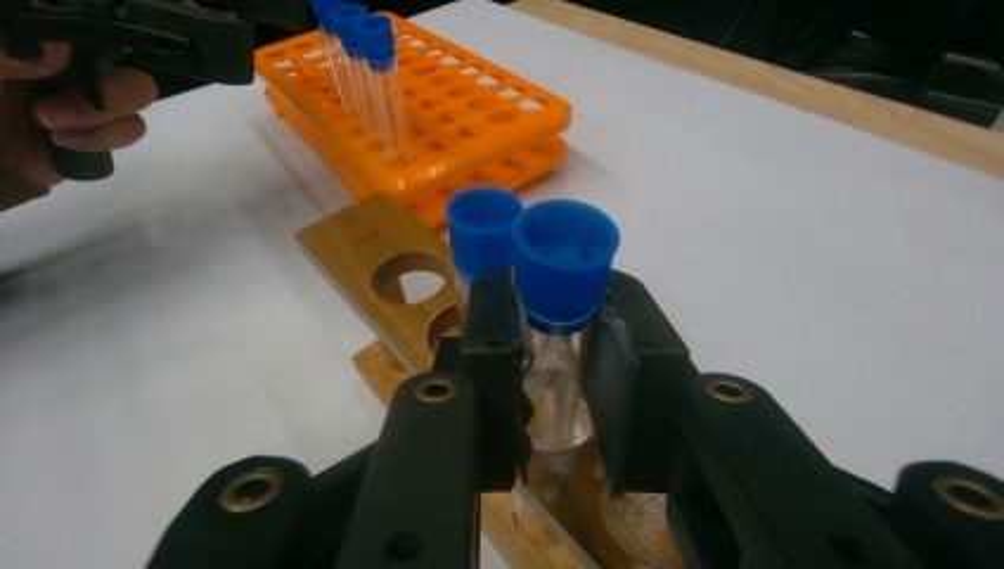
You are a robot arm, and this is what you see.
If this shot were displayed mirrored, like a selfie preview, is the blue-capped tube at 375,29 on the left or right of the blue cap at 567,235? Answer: Right
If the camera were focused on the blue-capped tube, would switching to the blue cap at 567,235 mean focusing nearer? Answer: Yes
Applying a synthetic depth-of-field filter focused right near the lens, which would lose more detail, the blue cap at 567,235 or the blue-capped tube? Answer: The blue-capped tube
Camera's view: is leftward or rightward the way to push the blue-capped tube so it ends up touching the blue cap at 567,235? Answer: Rightward
